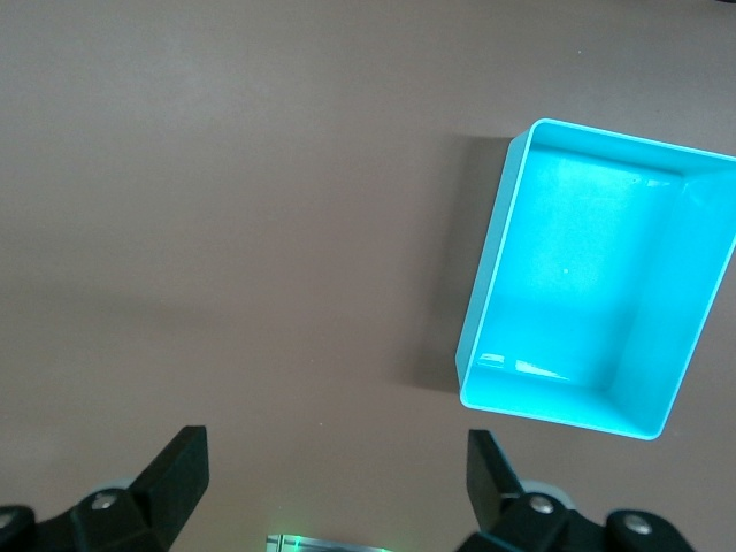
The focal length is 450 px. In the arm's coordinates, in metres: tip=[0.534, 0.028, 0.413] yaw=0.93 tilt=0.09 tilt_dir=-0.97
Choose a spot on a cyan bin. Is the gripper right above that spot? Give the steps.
Cyan bin: pixel (489, 270)
Going straight down, the gripper lands at: (368, 258)
Offset right in the picture ≈ 0.137 m
Offset up in the picture ≈ -0.004 m
Picture right, in the arm's axes = (cos(yaw), sin(yaw)) = (cos(0.93), sin(0.93)) = (0.598, 0.802)
Picture up, in the arm's axes = (-sin(yaw), cos(yaw)) = (-0.802, 0.598)
Move = offset right × picture right + offset up × picture up = 0.137 × (0.598, 0.802) + (-0.004) × (-0.802, 0.598) = (0.085, 0.107) m
Goal = tip + move = (0.534, 0.028) + (0.085, 0.107) = (0.619, 0.135) m
Distance to move = √(0.085² + 0.107²) = 0.137 m
Lined up (within 0.02 m)? 0.137 ≥ 0.02, so no
